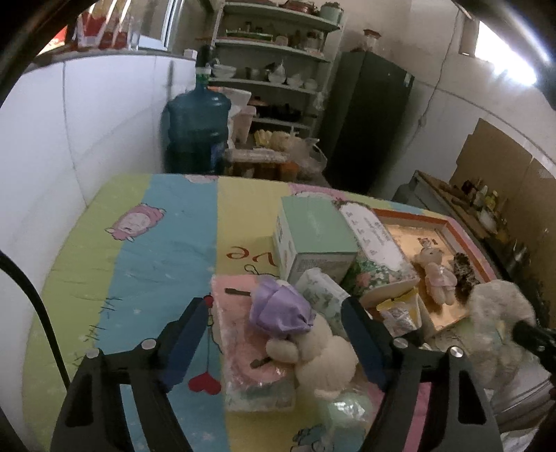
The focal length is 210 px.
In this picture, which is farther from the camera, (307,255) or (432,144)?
(432,144)

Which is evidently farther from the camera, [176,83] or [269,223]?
[176,83]

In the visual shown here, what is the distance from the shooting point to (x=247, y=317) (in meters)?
0.148

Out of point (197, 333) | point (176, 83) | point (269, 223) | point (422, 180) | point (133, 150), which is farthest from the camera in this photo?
point (422, 180)

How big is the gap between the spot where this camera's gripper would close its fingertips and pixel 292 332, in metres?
0.026

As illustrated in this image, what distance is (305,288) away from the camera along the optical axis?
17.5cm

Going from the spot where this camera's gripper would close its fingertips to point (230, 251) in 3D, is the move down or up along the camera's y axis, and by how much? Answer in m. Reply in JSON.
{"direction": "up", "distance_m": 0.025}

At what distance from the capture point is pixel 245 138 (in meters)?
1.229

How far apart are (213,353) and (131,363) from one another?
0.121 metres

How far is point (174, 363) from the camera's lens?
0.066 metres

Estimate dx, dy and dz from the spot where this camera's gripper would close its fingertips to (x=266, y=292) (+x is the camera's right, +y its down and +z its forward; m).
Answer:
(-0.006, -0.001, 0.013)

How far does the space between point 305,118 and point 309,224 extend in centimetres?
188.5

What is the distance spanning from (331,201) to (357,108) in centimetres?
170.4

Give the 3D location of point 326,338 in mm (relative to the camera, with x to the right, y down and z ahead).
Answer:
(35, 67, 136)

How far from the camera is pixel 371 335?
0.075 meters

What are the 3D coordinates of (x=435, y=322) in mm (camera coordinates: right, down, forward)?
(223, 110, 222)

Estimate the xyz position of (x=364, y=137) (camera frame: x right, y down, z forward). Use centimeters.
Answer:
(78.7, -94.5, 162.6)

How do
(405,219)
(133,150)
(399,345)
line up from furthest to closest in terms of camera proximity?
(133,150), (405,219), (399,345)

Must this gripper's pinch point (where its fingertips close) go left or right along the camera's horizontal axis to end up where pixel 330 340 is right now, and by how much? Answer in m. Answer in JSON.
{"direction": "right", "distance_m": 0.039}

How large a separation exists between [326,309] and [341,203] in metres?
0.156

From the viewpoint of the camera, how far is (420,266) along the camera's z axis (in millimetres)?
287

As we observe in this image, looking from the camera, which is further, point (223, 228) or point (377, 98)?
point (377, 98)

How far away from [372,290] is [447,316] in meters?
0.187

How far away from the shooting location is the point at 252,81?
4.403 feet

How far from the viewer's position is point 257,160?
2.836ft

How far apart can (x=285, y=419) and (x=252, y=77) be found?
1.974 metres

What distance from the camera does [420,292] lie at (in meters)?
0.257
